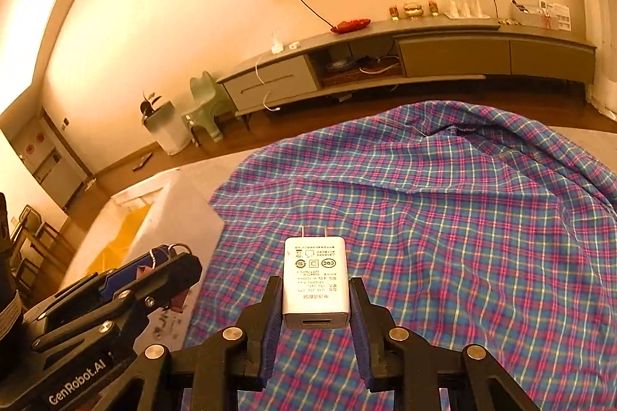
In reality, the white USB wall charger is 30 mm wide.
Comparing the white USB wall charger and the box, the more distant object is the box.
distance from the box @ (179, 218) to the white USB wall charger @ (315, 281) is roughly 251 mm
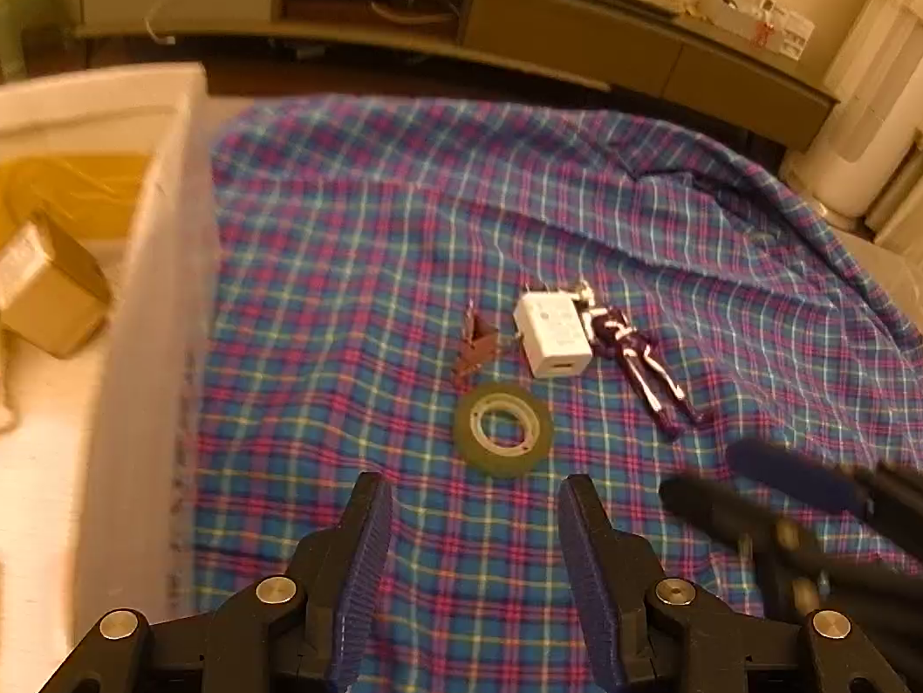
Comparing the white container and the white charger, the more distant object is the white charger.
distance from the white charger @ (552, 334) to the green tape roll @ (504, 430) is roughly 57 mm
